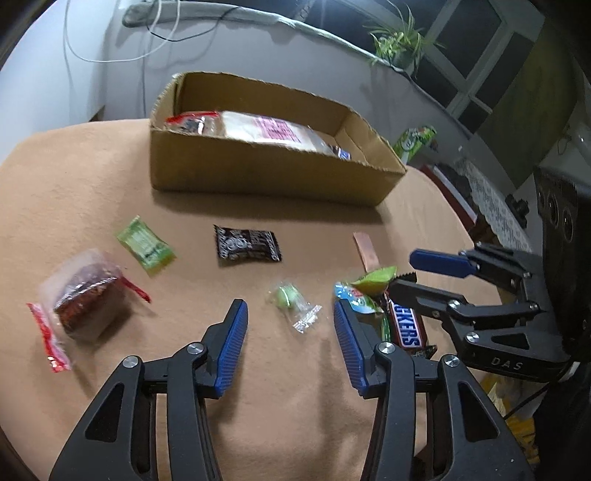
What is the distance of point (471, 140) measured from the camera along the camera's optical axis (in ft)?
2.694

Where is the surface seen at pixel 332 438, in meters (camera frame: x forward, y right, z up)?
(0.106, 0.026, -0.124)

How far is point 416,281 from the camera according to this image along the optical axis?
17.4 centimetres

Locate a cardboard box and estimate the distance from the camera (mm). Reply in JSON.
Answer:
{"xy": [259, 174], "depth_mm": 176}

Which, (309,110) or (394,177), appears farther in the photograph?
(309,110)

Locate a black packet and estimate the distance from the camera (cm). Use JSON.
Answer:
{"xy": [248, 244], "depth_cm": 16.1}

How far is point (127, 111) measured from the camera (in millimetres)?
465

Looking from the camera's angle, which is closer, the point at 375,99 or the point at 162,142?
the point at 162,142

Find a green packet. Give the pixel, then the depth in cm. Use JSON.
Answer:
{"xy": [146, 246], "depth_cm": 13.5}

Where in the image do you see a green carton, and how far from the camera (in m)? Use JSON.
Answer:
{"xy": [414, 141], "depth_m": 0.758}

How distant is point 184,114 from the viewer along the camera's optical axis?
0.236 metres

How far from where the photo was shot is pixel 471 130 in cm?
147.7

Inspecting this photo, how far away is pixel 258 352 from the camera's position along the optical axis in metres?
0.128

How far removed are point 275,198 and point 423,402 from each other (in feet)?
0.773

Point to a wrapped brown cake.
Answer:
[83,296]

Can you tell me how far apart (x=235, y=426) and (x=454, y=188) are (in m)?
1.086

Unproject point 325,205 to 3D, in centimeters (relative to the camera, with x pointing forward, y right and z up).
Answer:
(23.6, 3.6, 4.3)

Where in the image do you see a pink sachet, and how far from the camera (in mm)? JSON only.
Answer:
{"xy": [366, 252], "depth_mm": 212}

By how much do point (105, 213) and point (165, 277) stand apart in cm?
8.1

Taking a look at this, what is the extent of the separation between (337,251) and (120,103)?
73.8 centimetres

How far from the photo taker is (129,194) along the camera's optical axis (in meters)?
0.154

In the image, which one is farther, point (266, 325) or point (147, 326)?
point (266, 325)

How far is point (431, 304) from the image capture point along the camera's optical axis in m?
0.118
